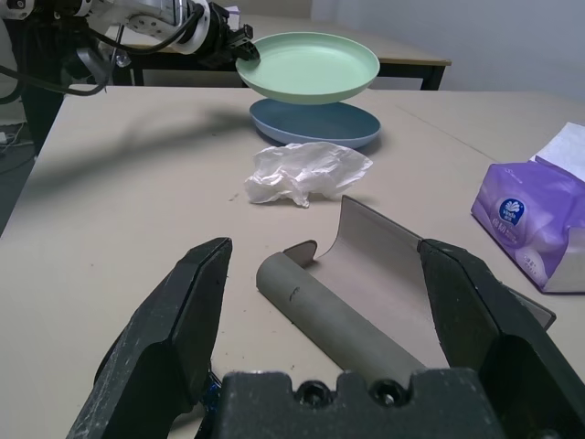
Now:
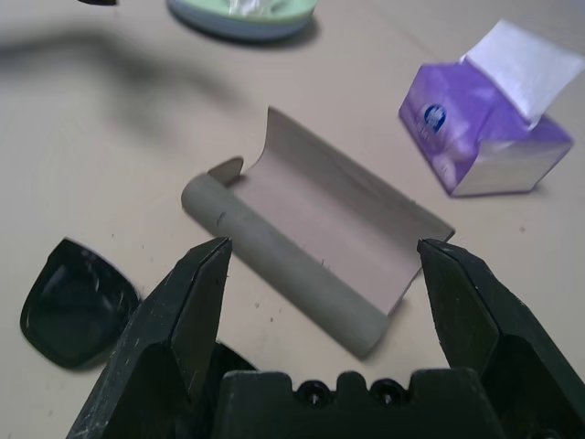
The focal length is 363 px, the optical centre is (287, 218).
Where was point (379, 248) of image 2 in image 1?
hidden
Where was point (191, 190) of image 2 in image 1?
[266, 267]
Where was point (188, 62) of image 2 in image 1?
hidden
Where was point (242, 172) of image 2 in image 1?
[315, 257]
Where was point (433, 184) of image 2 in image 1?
[519, 279]
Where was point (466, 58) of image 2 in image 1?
[537, 158]
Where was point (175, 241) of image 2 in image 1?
[247, 317]
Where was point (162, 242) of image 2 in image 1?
[234, 316]
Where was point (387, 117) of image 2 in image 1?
[459, 216]
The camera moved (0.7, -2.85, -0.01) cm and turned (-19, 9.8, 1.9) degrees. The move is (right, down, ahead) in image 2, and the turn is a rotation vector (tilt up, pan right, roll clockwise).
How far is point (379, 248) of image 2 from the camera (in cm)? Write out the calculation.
In image 1: hidden, so can't triangulate
Depth ≈ 26.6 cm
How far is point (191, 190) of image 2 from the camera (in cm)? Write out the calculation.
In image 1: (266, 267)
Lens distortion: small
With the camera's turn undone = (266, 267) rotated by (19, -9.8, -1.9) degrees = (201, 147)
Disparity in y = 147 − 190 = -43 px
Pixels from centre = 147 − 218 = -71 px
Depth = (focal length × move down − pixels from centre × move ahead) ÷ disparity = (363 × (-2.85) − (-71) × (-0.01)) ÷ (-43) = (-1034.55 − 0.71) ÷ (-43) = -1035.26 ÷ (-43) = 24.1 cm
